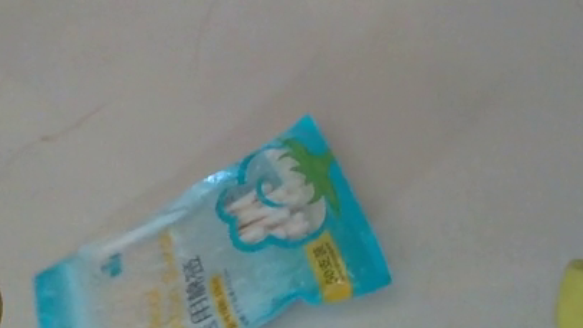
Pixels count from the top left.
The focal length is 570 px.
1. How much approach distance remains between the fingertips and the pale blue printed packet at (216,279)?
11.4 centimeters
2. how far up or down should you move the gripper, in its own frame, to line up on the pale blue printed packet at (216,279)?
down: 11.5 centimeters
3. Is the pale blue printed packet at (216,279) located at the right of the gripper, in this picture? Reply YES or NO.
NO
